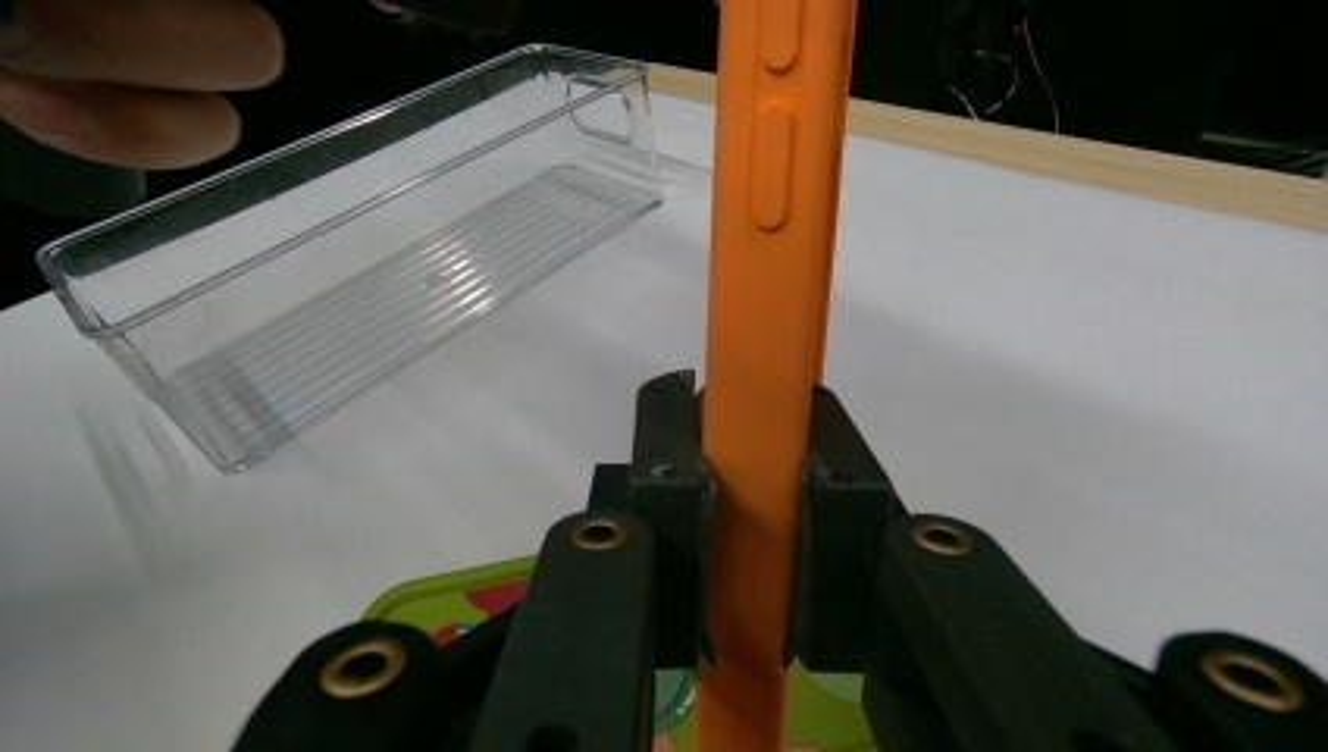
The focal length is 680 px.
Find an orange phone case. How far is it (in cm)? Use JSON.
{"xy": [787, 39], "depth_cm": 6.6}
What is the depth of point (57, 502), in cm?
27.4
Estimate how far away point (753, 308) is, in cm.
7.5
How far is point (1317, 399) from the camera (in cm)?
21.7
